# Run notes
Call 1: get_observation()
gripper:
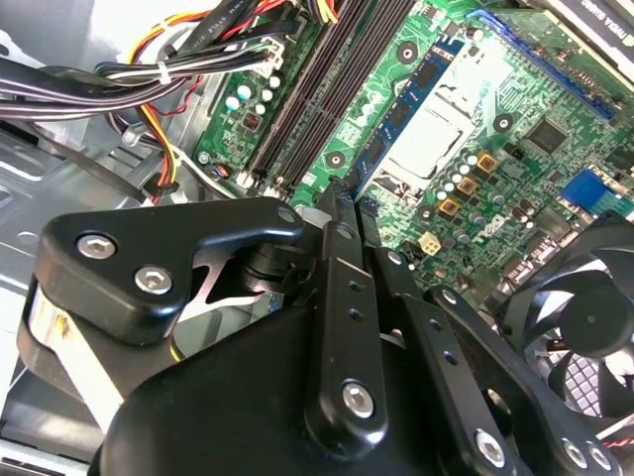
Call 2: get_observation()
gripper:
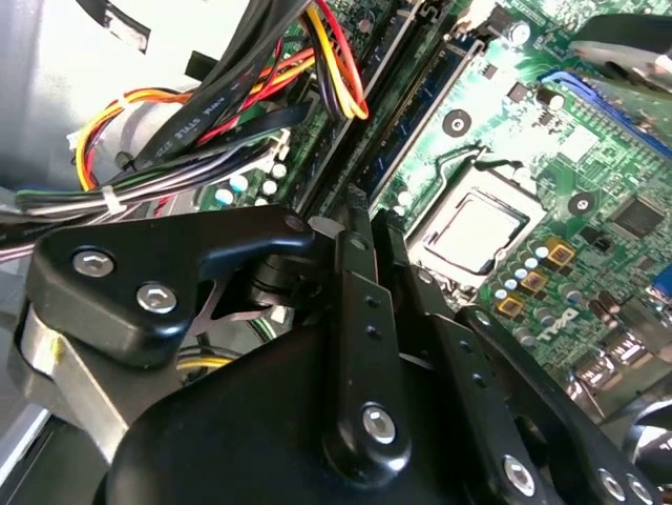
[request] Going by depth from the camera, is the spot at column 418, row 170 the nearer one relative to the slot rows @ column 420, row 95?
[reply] nope
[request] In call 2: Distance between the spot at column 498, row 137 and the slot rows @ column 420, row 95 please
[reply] 1.6 in
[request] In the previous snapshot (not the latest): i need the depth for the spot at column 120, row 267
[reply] 2.8 in
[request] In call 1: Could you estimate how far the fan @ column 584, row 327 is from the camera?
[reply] 7.8 in
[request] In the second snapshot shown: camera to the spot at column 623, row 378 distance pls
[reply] 9.2 in
